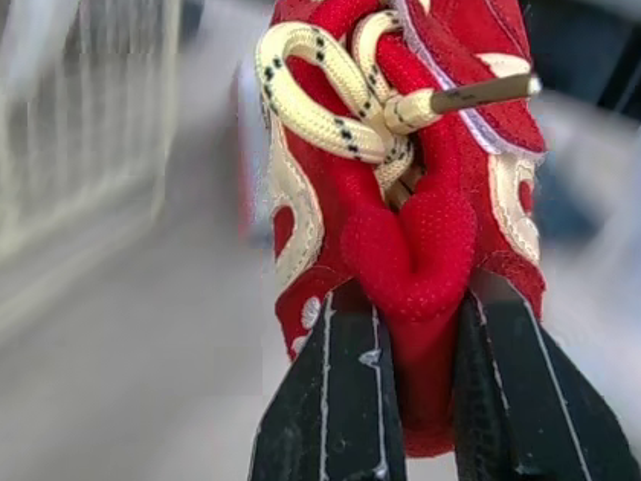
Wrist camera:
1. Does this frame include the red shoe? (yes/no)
Yes.
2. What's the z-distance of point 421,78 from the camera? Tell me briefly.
The distance from the camera to point 421,78 is 9.2 cm.
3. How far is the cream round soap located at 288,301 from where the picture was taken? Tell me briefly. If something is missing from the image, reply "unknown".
unknown
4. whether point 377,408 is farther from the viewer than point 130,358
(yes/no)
No.
